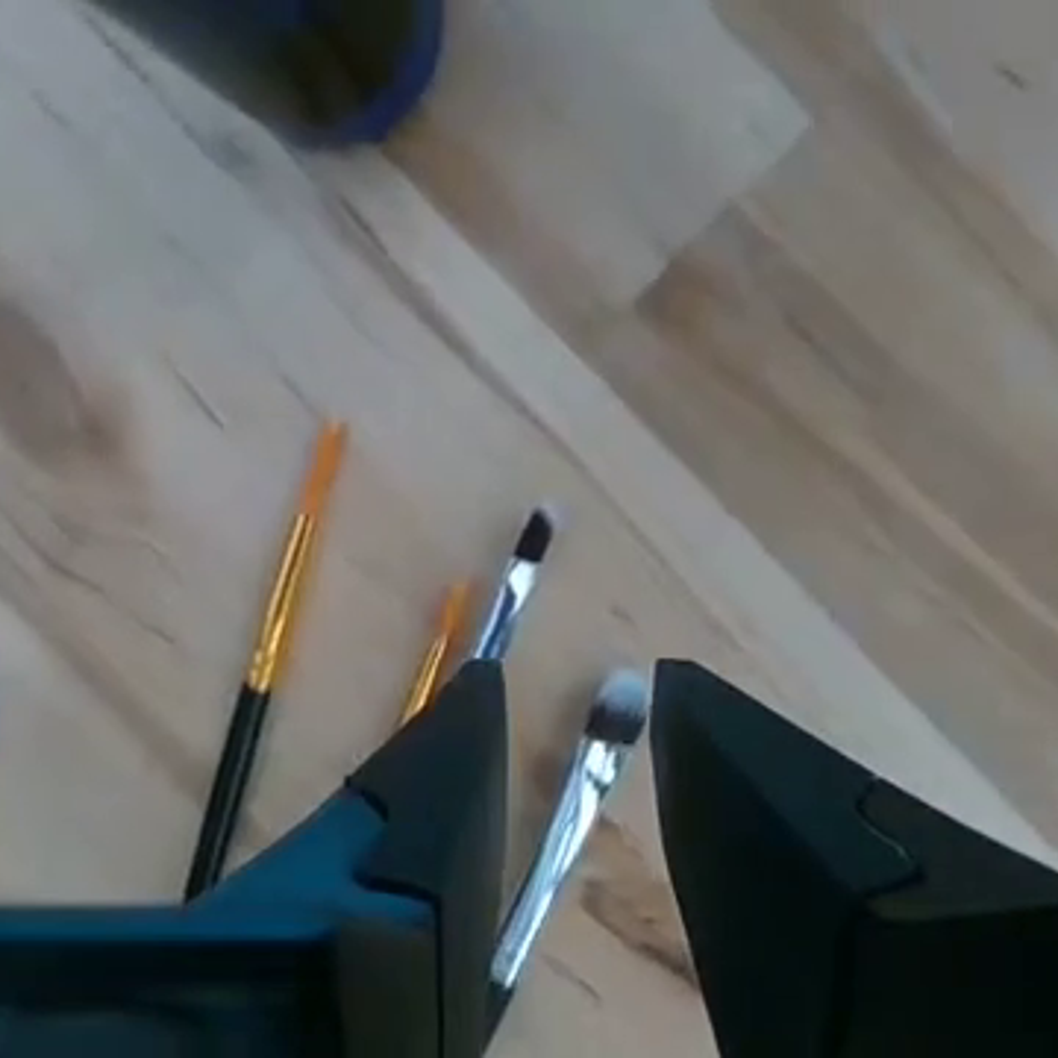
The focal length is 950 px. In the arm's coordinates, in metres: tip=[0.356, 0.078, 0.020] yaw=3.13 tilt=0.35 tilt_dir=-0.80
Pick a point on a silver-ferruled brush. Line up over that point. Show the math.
Silver-ferruled brush: pixel (568, 809)
Spot straight below the gripper: (627, 632)
Error right in the picture ≈ -0.008 m
Error up in the picture ≈ -0.027 m
Picture right, in the arm's axes = (cos(yaw), sin(yaw)) = (cos(3.13), sin(3.13)) = (-1.000, 0.012)
Picture up, in the arm's axes = (-sin(yaw), cos(yaw)) = (-0.012, -1.000)
Move = error right * picture right + error up * picture up = -0.008 * (-1.000, 0.012) + (-0.027) * (-0.012, -1.000) = (0.008, 0.027) m
New position = tip + move = (0.356, 0.078) + (0.008, 0.027) = (0.364, 0.105) m
Distance to move = sqrt(0.008^2 + 0.027^2) = 0.028 m
Already lined up (within 0.02 m)? 0.028 >= 0.02, so no
